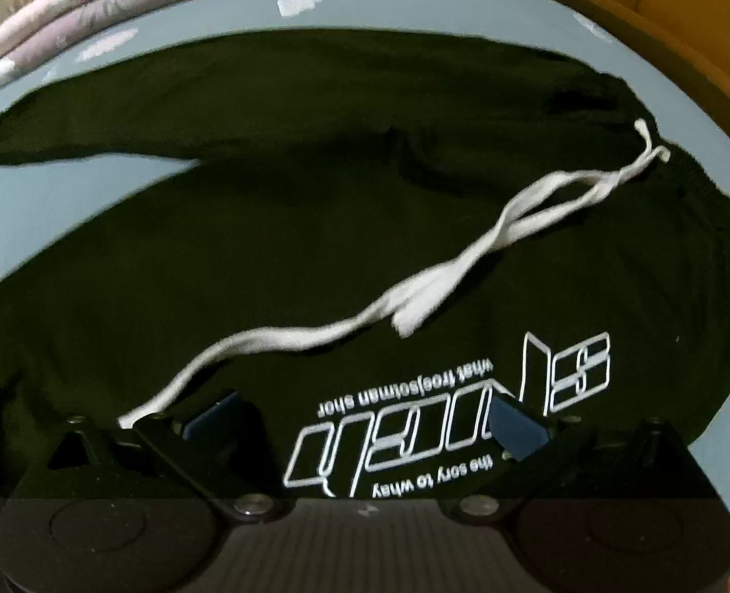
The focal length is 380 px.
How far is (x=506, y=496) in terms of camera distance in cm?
6.0

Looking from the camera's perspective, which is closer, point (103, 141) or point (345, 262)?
point (345, 262)

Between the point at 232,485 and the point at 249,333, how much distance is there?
10.9 centimetres

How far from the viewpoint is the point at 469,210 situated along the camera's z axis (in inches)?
7.81

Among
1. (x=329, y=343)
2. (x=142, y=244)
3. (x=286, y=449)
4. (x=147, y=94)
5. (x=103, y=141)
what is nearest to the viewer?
(x=286, y=449)

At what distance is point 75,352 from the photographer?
0.166m

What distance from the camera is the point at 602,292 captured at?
17.0 cm

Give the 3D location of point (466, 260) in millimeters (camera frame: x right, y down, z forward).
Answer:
(48, -17, 176)

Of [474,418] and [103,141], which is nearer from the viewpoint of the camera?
[474,418]

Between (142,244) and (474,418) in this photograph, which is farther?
(142,244)

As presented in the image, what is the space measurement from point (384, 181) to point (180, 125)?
191 millimetres

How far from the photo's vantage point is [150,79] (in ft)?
1.089

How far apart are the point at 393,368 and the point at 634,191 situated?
185 mm

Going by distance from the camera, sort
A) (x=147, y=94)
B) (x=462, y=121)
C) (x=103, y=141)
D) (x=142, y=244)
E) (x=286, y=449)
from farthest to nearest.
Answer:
(x=147, y=94) → (x=103, y=141) → (x=462, y=121) → (x=142, y=244) → (x=286, y=449)

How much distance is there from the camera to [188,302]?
0.586ft

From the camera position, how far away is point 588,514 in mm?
49

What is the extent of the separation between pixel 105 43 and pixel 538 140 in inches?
32.25

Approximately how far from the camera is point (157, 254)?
0.194 metres

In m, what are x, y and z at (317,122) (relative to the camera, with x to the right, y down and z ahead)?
(-0.034, -0.121, 0.246)

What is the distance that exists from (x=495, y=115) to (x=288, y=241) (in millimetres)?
181

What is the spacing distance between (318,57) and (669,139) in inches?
14.44

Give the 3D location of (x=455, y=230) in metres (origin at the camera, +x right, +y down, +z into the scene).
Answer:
(0.047, -0.034, 0.193)

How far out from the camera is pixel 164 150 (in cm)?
25.6
